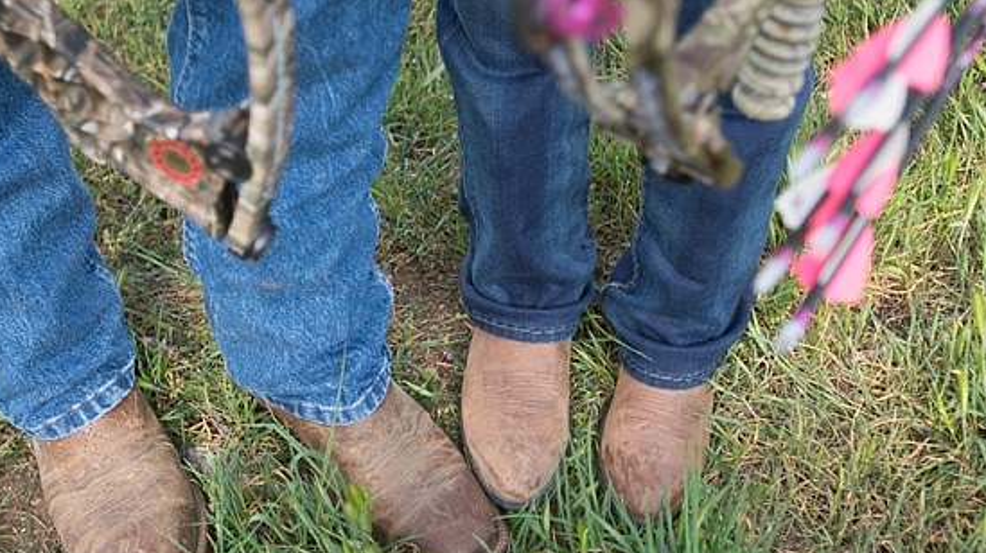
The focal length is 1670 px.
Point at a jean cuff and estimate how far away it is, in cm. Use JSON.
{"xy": [87, 408], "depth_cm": 132.4}
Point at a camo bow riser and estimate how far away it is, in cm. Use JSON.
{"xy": [751, 2], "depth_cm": 87.5}
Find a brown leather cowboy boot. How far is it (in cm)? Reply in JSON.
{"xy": [413, 487], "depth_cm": 129.7}
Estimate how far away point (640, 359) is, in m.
1.324
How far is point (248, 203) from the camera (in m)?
0.991
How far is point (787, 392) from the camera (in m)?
1.370
